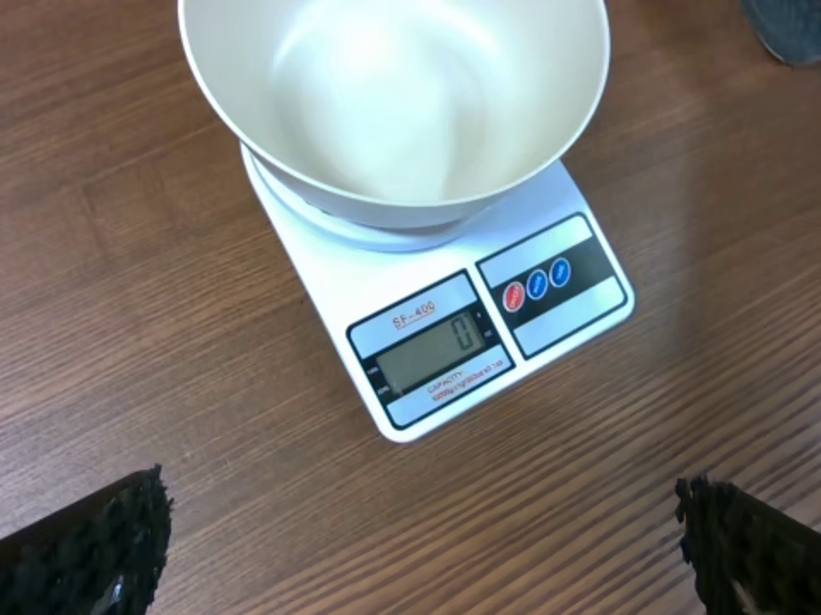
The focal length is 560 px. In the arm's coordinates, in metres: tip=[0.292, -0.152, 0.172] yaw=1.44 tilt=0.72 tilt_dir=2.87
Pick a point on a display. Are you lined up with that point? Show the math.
Display: at (450, 340)
Where the gripper would land if lowered straight down: (390, 471)
Gap right in the picture ≈ 0.026 m
Gap up in the picture ≈ 0.062 m
Picture right, in the arm's axes = (cos(yaw), sin(yaw)) = (cos(1.44), sin(1.44)) = (0.130, 0.991)
Picture up, in the arm's axes = (-sin(yaw), cos(yaw)) = (-0.991, 0.130)
Move = gap right × picture right + gap up × picture up = 0.026 × (0.130, 0.991) + 0.062 × (-0.991, 0.130) = (-0.058, 0.034) m
Target = tip + move = (0.292, -0.152) + (-0.058, 0.034) = (0.234, -0.118) m
Distance to move = √((-0.058)² + 0.034²) = 0.067 m
Lined up (within 0.02 m)? 0.067 ≥ 0.02, so no
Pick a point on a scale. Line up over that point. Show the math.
Scale: at (459, 301)
Where the gripper would land if lowered straight down: (390, 471)
Gap right in the picture ≈ 0.031 m
Gap up in the picture ≈ 0.082 m
Picture right, in the arm's axes = (cos(yaw), sin(yaw)) = (cos(1.44), sin(1.44)) = (0.130, 0.991)
Picture up, in the arm's axes = (-sin(yaw), cos(yaw)) = (-0.991, 0.130)
Move = gap right × picture right + gap up × picture up = 0.031 × (0.130, 0.991) + 0.082 × (-0.991, 0.130) = (-0.077, 0.041) m
Target = tip + move = (0.292, -0.152) + (-0.077, 0.041) = (0.215, -0.111) m
Distance to move = √((-0.077)² + 0.041²) = 0.087 m
Already lined up (within 0.02 m)? 0.087 ≥ 0.02, so no
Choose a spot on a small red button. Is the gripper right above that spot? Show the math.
Small red button: at (515, 291)
Where the gripper would land if lowered straight down: (390, 471)
Gap right in the picture ≈ 0.059 m
Gap up in the picture ≈ 0.088 m
Picture right, in the arm's axes = (cos(yaw), sin(yaw)) = (cos(1.44), sin(1.44)) = (0.130, 0.991)
Picture up, in the arm's axes = (-sin(yaw), cos(yaw)) = (-0.991, 0.130)
Move = gap right × picture right + gap up × picture up = 0.059 × (0.130, 0.991) + 0.088 × (-0.991, 0.130) = (-0.080, 0.070) m
Target = tip + move = (0.292, -0.152) + (-0.080, 0.070) = (0.212, -0.082) m
Distance to move = √((-0.080)² + 0.070²) = 0.106 m
Lined up (within 0.02 m)? 0.106 ≥ 0.02, so no
